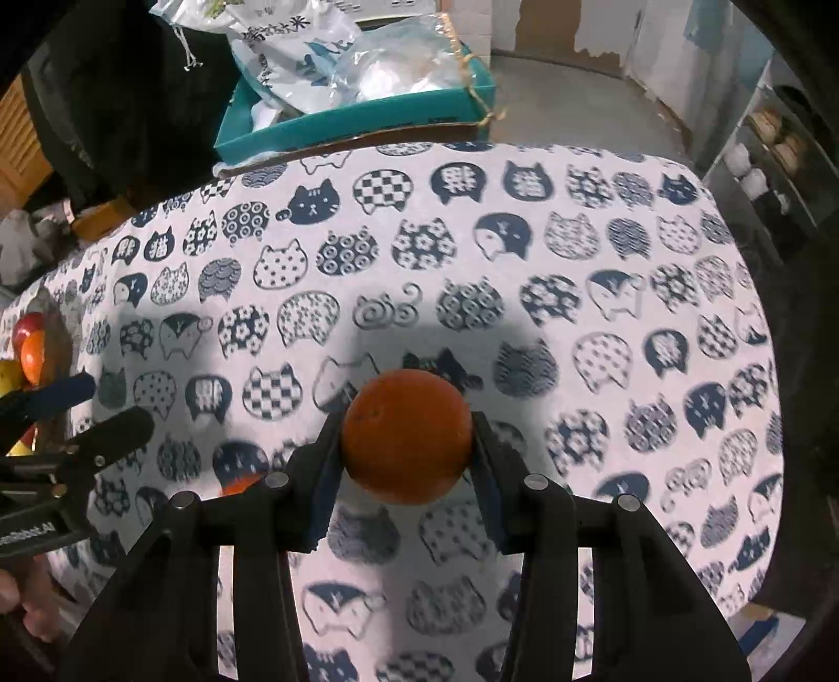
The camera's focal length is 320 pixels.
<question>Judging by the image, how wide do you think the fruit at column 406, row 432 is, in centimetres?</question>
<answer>My estimate is 4.0 cm.</answer>
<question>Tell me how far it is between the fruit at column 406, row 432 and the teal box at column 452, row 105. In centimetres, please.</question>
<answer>Approximately 36.6 cm.</answer>
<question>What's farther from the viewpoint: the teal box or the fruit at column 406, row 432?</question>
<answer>The teal box is further away.</answer>
